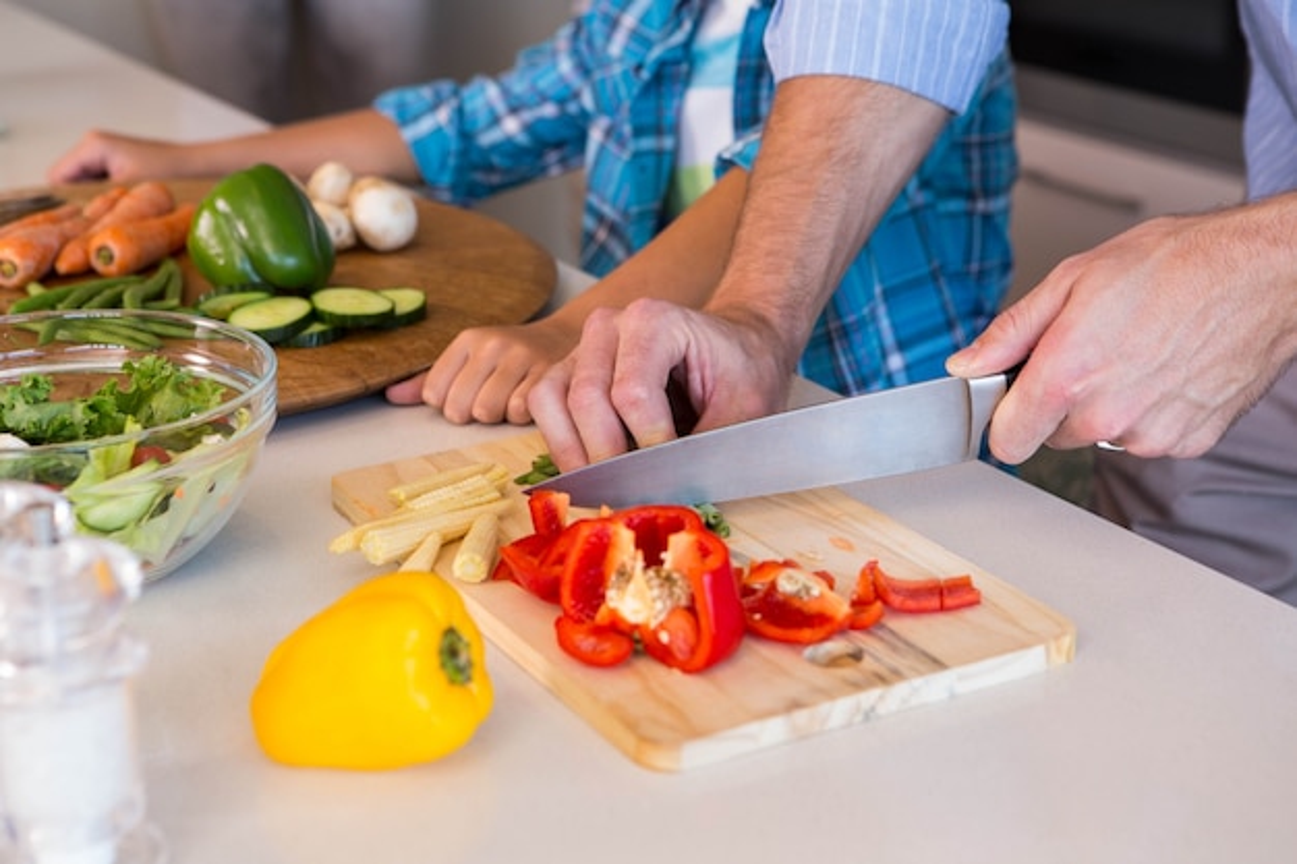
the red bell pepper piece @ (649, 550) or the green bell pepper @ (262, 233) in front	red bell pepper piece
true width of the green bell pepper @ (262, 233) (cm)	8.0
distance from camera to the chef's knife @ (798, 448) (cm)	118.3
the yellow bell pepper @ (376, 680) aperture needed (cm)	9.2
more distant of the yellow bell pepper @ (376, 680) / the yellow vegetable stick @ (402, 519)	yellow vegetable stick
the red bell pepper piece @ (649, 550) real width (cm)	7.6
